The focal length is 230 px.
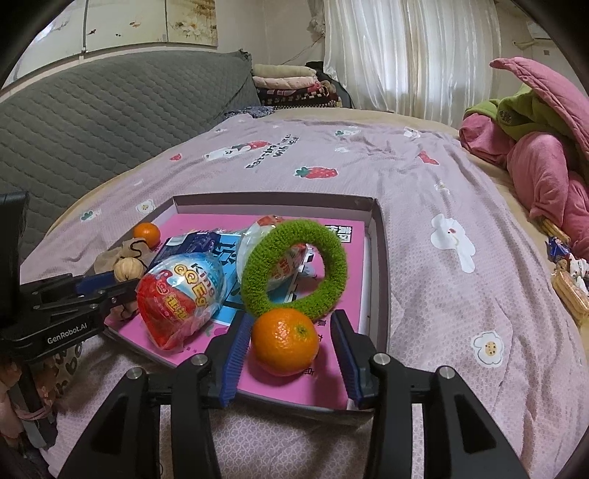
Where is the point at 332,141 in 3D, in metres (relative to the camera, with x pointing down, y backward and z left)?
(-0.304, -0.530, -0.104)

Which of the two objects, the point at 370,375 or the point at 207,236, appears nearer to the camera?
the point at 370,375

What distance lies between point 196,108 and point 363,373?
131.9cm

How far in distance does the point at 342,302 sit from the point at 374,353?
88mm

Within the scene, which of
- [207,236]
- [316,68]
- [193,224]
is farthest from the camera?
[316,68]

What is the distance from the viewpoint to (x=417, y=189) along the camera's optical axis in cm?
32.0

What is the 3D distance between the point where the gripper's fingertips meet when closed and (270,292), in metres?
0.056

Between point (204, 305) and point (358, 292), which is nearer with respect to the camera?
point (204, 305)

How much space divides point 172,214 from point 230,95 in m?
1.323

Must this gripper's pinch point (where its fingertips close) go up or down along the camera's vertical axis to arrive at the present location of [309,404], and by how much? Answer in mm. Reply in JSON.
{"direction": "down", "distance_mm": 47}

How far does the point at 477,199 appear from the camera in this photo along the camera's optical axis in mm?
283

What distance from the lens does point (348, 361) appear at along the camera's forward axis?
8.0 cm

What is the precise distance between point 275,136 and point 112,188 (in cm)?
52.4

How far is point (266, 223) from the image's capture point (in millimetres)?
176

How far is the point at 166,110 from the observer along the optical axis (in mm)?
767

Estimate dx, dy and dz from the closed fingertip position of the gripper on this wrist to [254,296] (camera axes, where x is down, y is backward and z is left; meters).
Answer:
(-0.012, -0.015, 0.026)

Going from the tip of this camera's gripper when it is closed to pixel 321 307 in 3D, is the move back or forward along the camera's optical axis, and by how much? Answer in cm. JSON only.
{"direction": "forward", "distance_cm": 2.1}

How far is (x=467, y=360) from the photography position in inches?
4.61

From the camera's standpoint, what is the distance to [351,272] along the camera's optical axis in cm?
19.2

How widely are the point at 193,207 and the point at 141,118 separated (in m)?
0.777

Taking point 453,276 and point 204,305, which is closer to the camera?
point 204,305

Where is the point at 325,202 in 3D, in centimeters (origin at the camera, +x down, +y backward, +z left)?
(-6.6, -26.3, -3.9)

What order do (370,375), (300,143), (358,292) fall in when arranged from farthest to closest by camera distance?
(300,143), (358,292), (370,375)

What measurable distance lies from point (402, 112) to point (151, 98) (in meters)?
2.439

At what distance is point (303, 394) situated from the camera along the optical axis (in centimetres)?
11.5

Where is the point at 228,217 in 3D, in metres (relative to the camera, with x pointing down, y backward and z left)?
(-0.054, -0.294, 0.086)

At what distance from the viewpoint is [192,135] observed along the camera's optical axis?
95.0 cm
